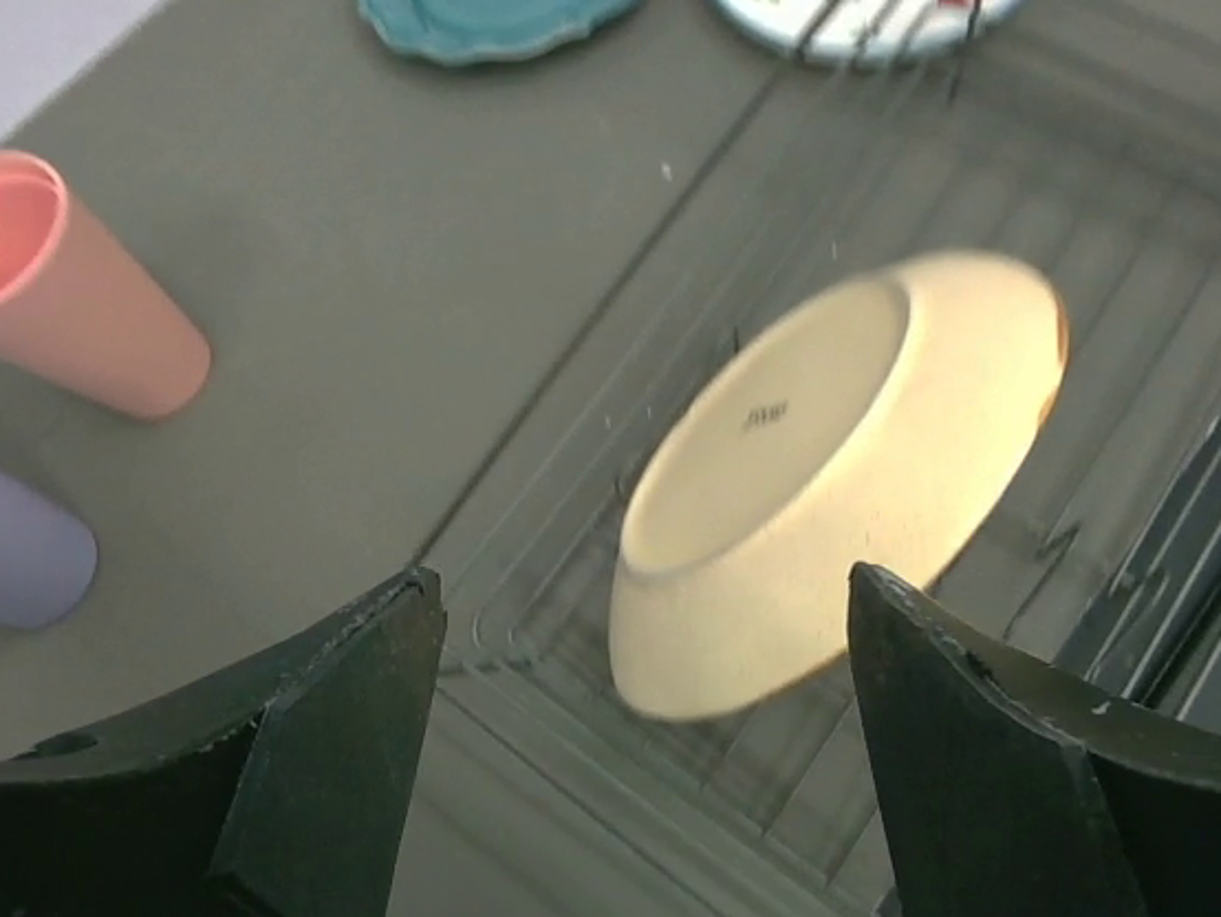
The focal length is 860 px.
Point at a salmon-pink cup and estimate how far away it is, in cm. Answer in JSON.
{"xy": [29, 278], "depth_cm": 35.2}
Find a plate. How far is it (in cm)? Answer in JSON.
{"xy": [444, 3], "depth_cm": 54.5}
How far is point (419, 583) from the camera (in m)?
0.137
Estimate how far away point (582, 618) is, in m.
0.397
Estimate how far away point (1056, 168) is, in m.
0.445
